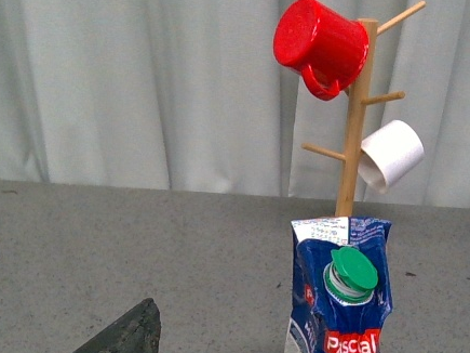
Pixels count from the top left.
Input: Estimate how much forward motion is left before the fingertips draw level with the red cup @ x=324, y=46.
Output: approx. 0.361 metres
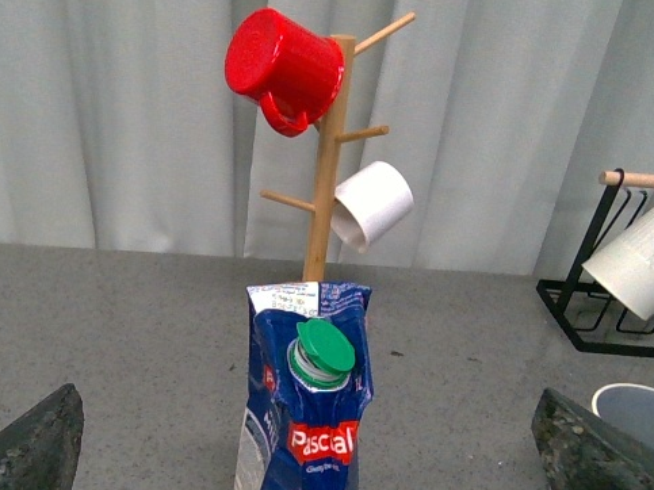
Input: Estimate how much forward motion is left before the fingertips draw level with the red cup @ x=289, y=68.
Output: approx. 0.360 metres
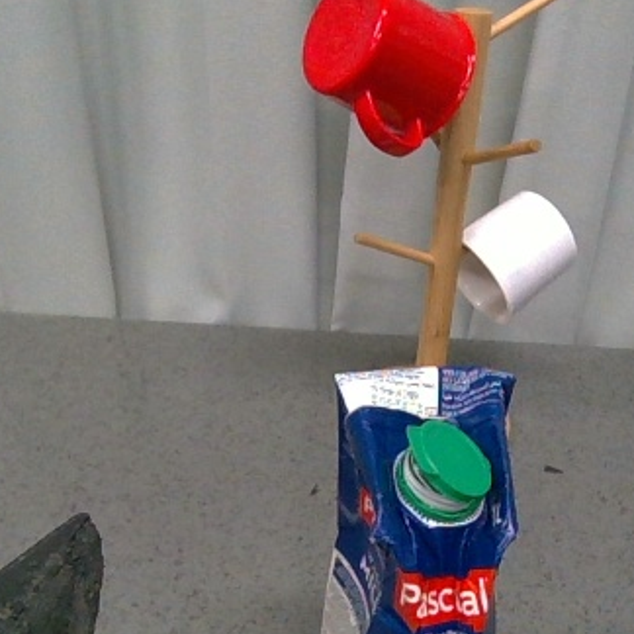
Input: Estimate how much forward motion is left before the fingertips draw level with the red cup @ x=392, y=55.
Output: approx. 0.359 metres
